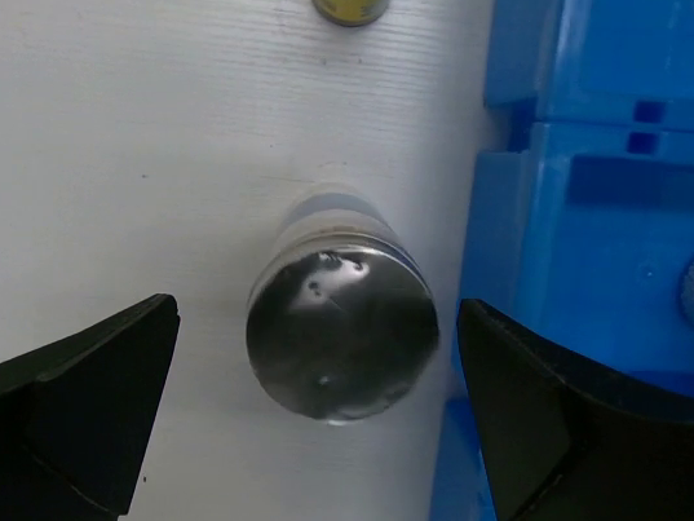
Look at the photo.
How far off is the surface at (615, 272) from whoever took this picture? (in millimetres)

Roughly 304 millimetres.

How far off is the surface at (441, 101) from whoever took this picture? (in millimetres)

Roughly 278 millimetres.

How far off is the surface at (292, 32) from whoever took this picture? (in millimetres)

Roughly 265 millimetres.

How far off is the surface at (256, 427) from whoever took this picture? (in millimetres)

Roughly 318 millimetres.

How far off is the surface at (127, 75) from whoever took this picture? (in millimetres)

Roughly 265 millimetres.

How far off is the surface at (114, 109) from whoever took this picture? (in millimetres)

Roughly 269 millimetres.

